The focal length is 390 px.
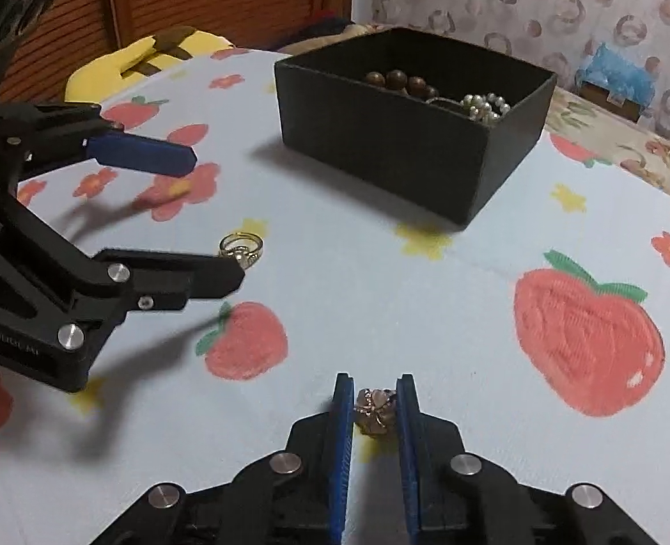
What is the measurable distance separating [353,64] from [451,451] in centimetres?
25.0

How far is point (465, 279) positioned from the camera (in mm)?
164

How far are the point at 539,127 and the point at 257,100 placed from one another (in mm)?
215

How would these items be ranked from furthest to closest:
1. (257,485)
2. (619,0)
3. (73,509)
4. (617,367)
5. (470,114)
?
1. (619,0)
2. (470,114)
3. (617,367)
4. (73,509)
5. (257,485)

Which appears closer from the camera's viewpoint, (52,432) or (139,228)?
(52,432)

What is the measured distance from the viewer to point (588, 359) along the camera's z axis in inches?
5.26

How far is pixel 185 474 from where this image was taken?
113 mm

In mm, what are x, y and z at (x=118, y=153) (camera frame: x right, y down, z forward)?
(-107, -59, 166)

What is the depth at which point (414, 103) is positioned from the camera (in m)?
0.159

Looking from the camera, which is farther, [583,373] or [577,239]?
[577,239]

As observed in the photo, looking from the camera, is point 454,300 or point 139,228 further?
point 139,228

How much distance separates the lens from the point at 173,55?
60.9 centimetres

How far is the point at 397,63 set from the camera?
0.276 m

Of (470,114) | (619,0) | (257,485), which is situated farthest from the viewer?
(619,0)

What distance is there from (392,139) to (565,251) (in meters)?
0.104

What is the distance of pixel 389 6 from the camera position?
1.901m

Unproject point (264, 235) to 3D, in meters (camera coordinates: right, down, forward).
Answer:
(-0.034, -0.018, 0.187)

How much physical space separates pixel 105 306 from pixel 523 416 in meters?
0.139

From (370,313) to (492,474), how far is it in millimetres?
92

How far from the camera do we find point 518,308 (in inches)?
6.03

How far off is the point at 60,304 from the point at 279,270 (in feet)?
0.324

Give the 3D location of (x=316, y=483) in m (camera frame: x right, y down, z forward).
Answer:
(-0.005, 0.044, 0.074)

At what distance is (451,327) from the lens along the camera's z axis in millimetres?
148
